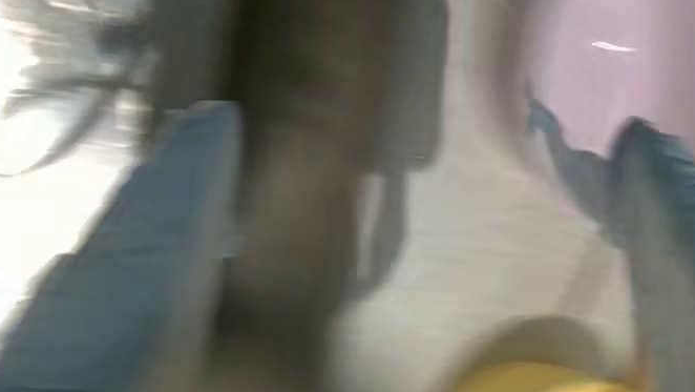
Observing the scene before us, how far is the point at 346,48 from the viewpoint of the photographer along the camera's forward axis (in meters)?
0.278

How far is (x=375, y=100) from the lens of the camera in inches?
10.33

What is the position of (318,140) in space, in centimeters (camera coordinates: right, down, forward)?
(-1.3, -2.4, 29.2)

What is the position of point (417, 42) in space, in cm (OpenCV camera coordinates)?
(2.7, -6.0, 26.3)

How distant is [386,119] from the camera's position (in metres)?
0.265

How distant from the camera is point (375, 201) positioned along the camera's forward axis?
0.270 meters

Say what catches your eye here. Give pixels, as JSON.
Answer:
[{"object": "pink bowl", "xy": [646, 33]}]

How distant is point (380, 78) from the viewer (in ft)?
0.857

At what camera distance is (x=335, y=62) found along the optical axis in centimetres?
28.5

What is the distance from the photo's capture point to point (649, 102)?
0.283m

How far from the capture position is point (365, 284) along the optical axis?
27.4 centimetres
